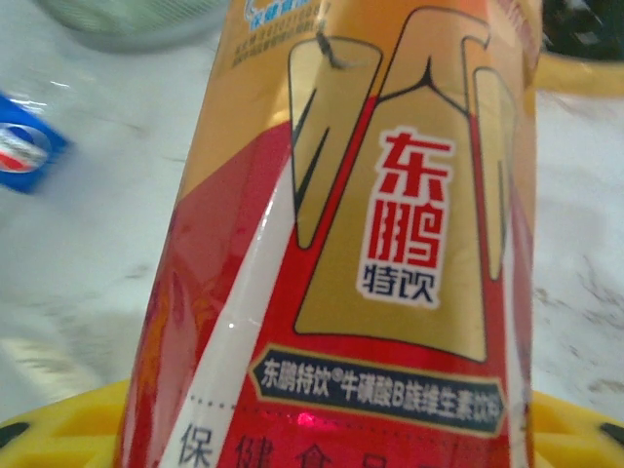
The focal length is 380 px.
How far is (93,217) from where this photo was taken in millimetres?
226

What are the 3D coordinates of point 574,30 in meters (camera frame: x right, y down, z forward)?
(0.136, -0.107, 0.197)

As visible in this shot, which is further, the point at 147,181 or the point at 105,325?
the point at 147,181

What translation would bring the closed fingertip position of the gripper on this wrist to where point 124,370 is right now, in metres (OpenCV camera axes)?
(-0.093, 0.030, 0.095)

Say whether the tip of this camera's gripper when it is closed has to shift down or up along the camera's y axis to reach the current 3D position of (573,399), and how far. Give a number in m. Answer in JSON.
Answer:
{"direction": "down", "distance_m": 0.030}

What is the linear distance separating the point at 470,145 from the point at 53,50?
0.343m

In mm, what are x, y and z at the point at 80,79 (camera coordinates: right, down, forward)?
(-166, -113, 273)

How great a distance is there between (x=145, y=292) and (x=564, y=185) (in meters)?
0.220

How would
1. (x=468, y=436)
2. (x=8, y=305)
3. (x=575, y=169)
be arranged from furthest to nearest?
(x=8, y=305) → (x=575, y=169) → (x=468, y=436)

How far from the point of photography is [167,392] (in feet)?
0.181

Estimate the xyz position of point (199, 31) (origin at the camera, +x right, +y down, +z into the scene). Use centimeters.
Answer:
(-7.8, -14.2, 26.3)

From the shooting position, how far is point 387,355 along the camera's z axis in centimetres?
5.5

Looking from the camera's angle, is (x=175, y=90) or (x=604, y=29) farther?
(x=175, y=90)

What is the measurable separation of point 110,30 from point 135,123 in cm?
6.9

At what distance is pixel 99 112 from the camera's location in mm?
257

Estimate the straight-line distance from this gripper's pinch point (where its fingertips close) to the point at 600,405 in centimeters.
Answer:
13.3

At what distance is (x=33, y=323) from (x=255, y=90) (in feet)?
0.692

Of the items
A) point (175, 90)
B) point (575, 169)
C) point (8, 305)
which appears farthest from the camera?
point (175, 90)

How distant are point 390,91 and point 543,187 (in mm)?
162

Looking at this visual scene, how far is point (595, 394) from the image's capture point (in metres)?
0.154

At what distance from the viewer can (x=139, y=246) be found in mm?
214

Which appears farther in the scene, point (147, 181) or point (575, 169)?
point (147, 181)

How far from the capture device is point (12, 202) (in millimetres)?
220

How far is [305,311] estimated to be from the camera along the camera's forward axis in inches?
2.23

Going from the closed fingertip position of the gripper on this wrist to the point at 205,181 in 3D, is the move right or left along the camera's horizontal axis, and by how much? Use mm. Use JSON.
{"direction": "left", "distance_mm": 19}

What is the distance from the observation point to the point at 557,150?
0.195 metres
